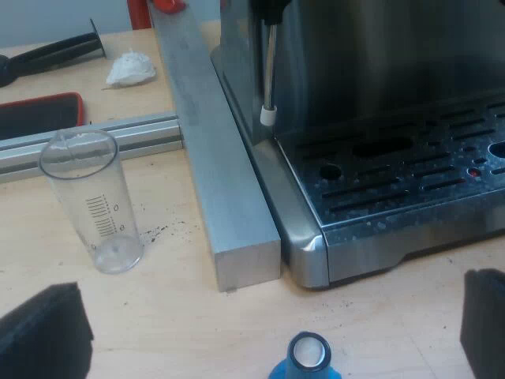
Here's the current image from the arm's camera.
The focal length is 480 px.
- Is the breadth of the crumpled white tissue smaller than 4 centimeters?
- no
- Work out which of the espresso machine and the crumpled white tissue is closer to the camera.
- the espresso machine
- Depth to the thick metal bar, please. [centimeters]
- 42.1 centimeters
